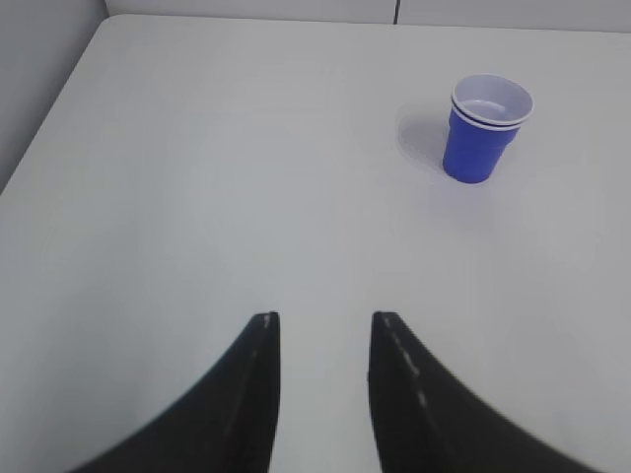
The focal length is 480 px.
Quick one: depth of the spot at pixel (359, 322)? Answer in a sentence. The z-distance from the camera to the spot at pixel (359, 322) is 39.8 centimeters.
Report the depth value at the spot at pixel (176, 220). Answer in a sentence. The distance between the lens and the spot at pixel (176, 220) is 46.0 centimeters.
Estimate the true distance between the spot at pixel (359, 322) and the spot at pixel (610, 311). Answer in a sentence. The spot at pixel (359, 322) and the spot at pixel (610, 311) sit about 21.3 centimeters from each other.
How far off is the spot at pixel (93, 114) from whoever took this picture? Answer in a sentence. Seen from the camera, the spot at pixel (93, 114) lies at a depth of 55.2 centimeters.
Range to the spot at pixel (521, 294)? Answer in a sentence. The spot at pixel (521, 294) appears at a camera distance of 42.0 centimeters.
